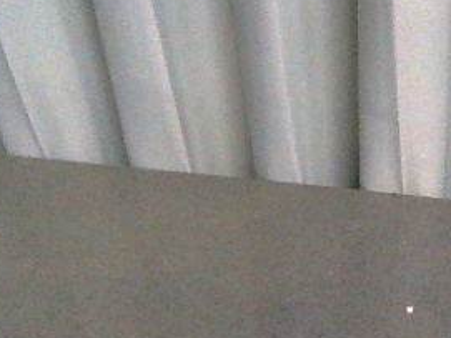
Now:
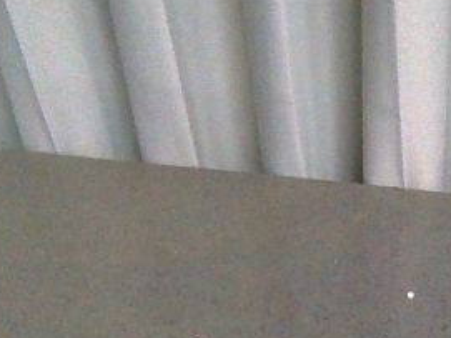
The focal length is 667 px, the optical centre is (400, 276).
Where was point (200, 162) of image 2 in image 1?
[191, 167]
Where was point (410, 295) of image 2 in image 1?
[409, 310]
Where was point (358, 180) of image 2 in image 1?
[355, 186]
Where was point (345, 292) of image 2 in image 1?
[341, 306]
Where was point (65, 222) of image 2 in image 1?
[51, 230]
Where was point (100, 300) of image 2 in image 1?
[85, 315]
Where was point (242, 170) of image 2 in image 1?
[234, 175]
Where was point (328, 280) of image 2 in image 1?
[324, 293]
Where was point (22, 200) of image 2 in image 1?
[7, 207]
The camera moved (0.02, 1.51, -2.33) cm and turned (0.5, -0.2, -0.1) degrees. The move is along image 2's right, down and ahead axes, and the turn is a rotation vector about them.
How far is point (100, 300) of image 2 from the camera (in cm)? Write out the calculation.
Match in image 1: (85, 315)
Lens distortion: small
With the camera's turn undone = (85, 315) rotated by (-0.5, 0.2, 0.1) degrees = (88, 320)
Shift in y = 320 - 300 = 20 px
Pixels from centre = 320 - 276 = 44 px
Depth = (focal length * move down - pixels from centre * move ahead) / shift = (667 * 1.51 - 44 * (-2.33)) / 20 = (1007.17 - (-102.52)) / 20 = 1109.69 / 20 = 55.5 cm
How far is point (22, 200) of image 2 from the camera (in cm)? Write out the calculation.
Match in image 1: (7, 207)
Lens distortion: too large to triangulate
Depth ≈ 71.1 cm
